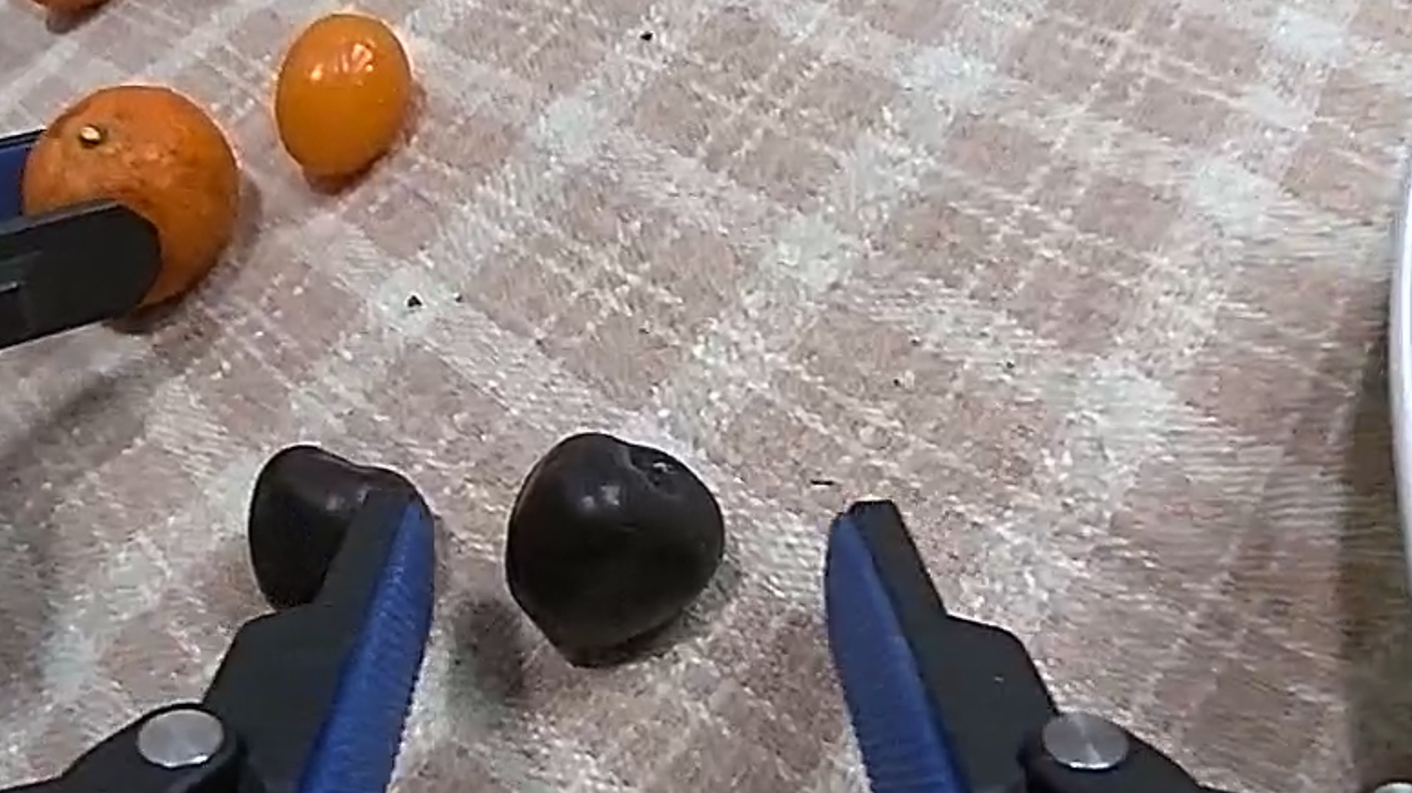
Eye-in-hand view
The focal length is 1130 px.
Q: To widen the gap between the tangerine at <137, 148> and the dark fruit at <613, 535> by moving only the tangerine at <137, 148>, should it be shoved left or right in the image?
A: Left
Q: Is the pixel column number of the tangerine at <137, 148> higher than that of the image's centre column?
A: No
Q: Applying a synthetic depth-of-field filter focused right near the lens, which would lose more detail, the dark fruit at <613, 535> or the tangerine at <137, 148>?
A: The tangerine
